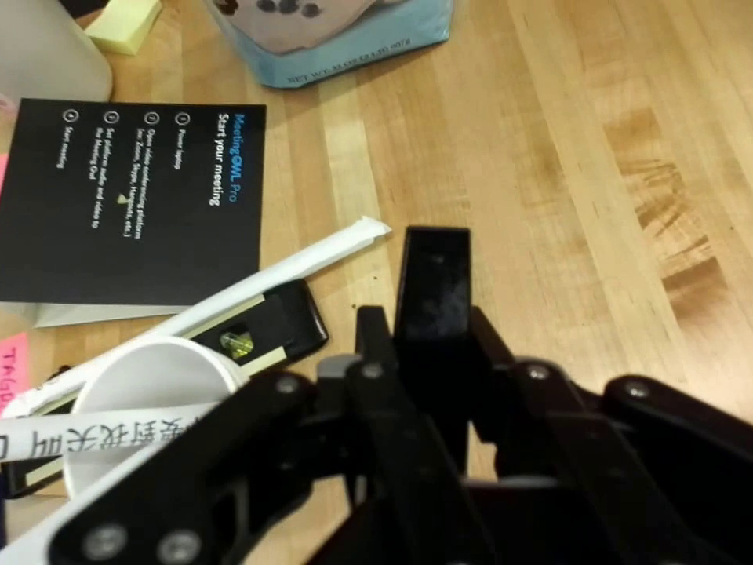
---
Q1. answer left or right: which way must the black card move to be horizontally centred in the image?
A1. Right.

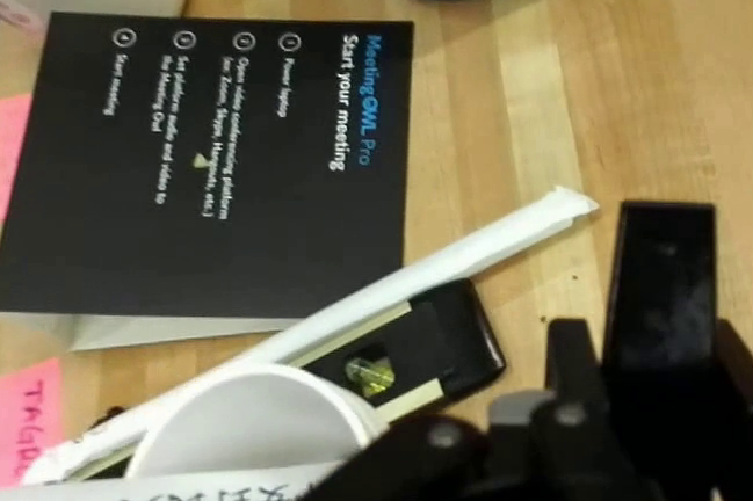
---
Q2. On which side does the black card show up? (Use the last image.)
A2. Left.

